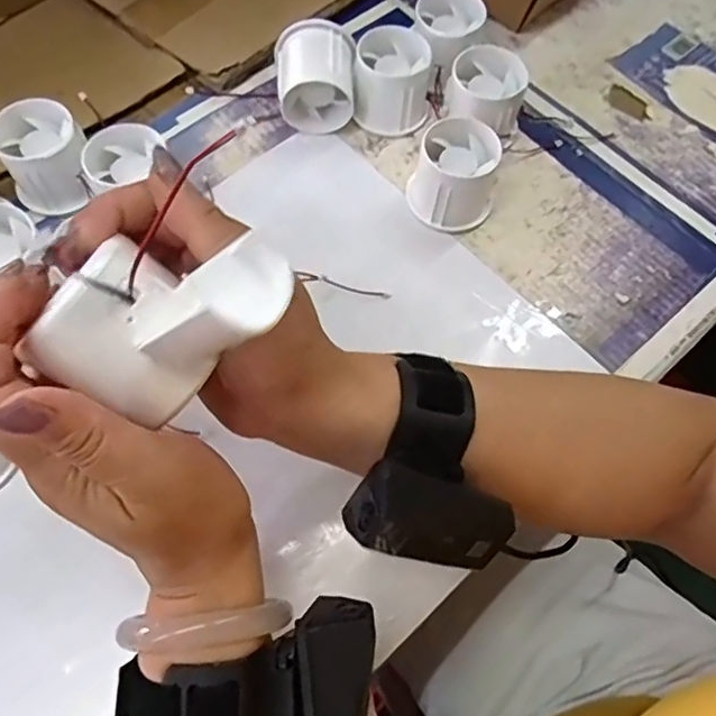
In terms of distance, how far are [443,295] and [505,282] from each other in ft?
0.141

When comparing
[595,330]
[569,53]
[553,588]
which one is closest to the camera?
[595,330]

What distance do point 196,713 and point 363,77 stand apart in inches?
15.11

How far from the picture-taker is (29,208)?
0.420 m

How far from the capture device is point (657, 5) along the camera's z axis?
0.541 meters

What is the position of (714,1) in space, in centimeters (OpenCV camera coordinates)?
(30.8, -30.8, 53.4)

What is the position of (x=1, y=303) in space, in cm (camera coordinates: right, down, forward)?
(-11.5, -1.8, 20.5)

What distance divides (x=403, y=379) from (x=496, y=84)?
26.8 cm

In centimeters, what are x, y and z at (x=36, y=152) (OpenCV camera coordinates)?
(-20.4, -13.1, 40.2)

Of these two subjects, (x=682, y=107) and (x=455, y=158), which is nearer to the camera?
(x=455, y=158)

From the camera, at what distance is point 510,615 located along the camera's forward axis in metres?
0.453

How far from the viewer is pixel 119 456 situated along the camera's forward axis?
0.205 m

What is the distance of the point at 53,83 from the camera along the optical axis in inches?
19.20

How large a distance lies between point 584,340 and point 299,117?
25.2 centimetres

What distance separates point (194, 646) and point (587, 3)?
1.864ft

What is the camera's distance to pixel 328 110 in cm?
44.7

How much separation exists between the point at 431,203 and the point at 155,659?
0.299 metres

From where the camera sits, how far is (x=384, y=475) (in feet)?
0.808

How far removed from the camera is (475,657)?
45.5 cm

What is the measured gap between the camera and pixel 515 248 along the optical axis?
41.8 cm

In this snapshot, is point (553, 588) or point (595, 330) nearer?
point (595, 330)

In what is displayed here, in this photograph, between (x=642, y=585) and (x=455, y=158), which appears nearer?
(x=455, y=158)

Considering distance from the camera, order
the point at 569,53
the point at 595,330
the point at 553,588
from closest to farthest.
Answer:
the point at 595,330 < the point at 553,588 < the point at 569,53
